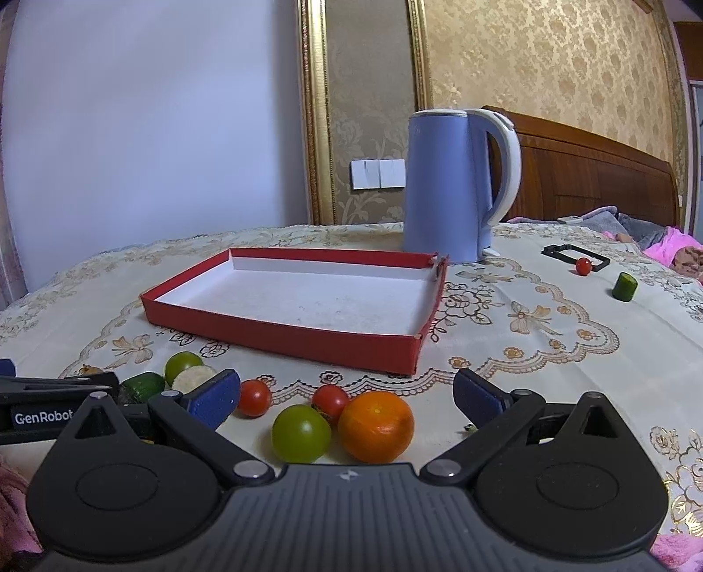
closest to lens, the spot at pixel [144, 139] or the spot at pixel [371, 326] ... The spot at pixel [371, 326]
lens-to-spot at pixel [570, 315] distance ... 12.0 inches
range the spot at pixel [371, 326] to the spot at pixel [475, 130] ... 12.6 inches
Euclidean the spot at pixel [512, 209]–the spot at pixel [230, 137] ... 38.2 inches
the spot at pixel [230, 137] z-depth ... 35.7 inches
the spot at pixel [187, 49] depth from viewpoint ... 29.9 inches
